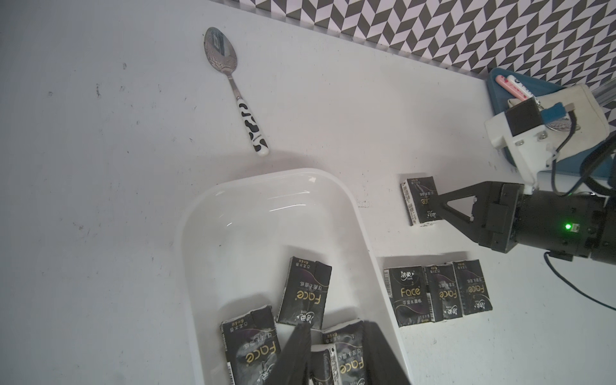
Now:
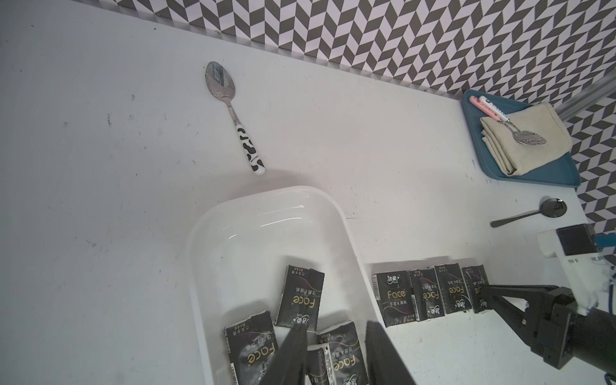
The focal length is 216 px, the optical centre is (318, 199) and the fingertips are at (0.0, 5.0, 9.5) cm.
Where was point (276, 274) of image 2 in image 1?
[279, 266]
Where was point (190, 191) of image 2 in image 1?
[186, 171]
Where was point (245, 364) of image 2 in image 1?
[243, 364]
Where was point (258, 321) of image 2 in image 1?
[258, 317]
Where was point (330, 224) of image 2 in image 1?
[339, 213]
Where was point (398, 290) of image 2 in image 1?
[412, 288]
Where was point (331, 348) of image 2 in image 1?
[338, 349]
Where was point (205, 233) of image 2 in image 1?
[200, 219]
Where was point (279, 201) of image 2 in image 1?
[283, 185]
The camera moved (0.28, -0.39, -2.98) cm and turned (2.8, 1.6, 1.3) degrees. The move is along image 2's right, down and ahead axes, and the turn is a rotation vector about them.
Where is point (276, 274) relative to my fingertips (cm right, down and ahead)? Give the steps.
In image 1: (279, 266)
Lens distortion: small
With the camera's turn undone = (279, 266) rotated by (-2.8, -1.6, -1.3) degrees = (274, 279)
Disparity in y = 279 − 274 = 5 px, too small to triangulate
Depth ≈ 27.7 cm
Right of the camera ≈ -5.4 cm
Down from the camera ≈ 9.1 cm
Offset = (right, down, depth) − fingertips = (-5.4, 9.1, 27.7) − (0.0, 5.0, 9.5) = (-5.4, 4.1, 18.2) cm
Is that point where the fingertips would close? no
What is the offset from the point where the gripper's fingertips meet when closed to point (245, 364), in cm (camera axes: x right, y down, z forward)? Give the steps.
In image 1: (243, 364)
Lens distortion: small
With the camera's turn undone = (243, 364) rotated by (-2.8, -1.6, -1.3) degrees = (237, 385)
Disparity in y = 385 − 364 = 21 px
Pixels from centre = 385 − 199 = 186 px
Depth = (focal length × move down − pixels from centre × move ahead) / disparity = (216 × (-0.39) − 186 × (-2.98)) / 21 = (-84.24 − (-554.28)) / 21 = 470.04 / 21 = 22.4 cm
Right of the camera ≈ -7.6 cm
Down from the camera ≈ 16.1 cm
Offset = (right, down, depth) − fingertips = (-7.6, 16.1, 22.4) − (0.0, 5.0, 9.5) = (-7.6, 11.1, 12.9) cm
Is that point where the fingertips would close? no
